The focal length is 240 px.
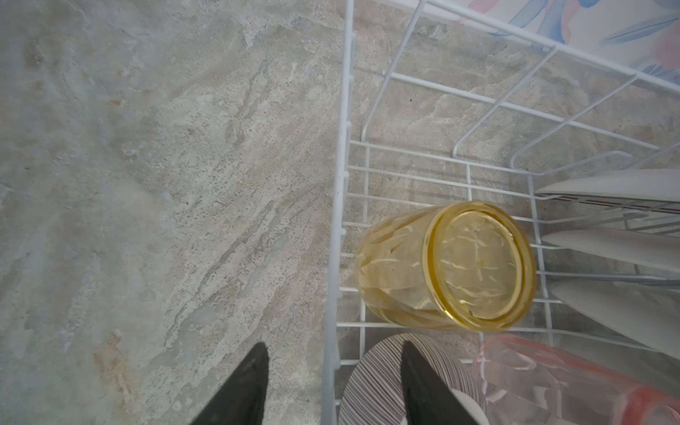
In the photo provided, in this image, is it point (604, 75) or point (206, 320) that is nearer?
point (206, 320)

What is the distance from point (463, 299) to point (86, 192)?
275 millimetres

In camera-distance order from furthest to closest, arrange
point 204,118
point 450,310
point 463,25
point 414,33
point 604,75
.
point 604,75 > point 463,25 > point 414,33 > point 204,118 > point 450,310

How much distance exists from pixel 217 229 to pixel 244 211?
0.084 ft

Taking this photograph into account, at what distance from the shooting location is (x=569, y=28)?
35.9cm

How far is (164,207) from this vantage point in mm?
198

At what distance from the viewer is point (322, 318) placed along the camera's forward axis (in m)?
0.207

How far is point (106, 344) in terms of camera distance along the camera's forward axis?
171mm

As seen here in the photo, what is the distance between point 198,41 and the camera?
0.773 feet

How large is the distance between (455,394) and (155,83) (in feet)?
1.081

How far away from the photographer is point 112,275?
180mm

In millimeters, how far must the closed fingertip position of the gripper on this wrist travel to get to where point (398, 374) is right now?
106

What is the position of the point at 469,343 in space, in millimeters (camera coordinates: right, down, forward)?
(132, 114, 232)

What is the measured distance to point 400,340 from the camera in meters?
0.188

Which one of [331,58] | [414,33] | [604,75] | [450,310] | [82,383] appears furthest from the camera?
[604,75]

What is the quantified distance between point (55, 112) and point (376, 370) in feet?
1.052

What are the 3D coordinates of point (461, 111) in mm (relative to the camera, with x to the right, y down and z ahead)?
(157, -124, 295)

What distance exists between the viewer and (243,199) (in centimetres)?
21.3

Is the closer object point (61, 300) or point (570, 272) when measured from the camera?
point (61, 300)

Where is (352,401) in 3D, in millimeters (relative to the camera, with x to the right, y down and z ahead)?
(13, 125, 174)

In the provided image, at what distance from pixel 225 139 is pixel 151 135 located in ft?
0.198

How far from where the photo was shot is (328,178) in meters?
0.236

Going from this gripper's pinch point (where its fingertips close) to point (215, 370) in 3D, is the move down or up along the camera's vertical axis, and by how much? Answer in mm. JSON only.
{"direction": "down", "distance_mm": 58}

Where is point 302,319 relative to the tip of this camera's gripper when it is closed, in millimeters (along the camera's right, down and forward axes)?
(-27, 30, 109)

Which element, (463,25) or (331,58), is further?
(463,25)

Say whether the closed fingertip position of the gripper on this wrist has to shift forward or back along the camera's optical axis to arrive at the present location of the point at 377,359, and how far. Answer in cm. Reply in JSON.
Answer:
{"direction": "forward", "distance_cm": 8.7}

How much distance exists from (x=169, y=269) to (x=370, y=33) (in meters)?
0.318
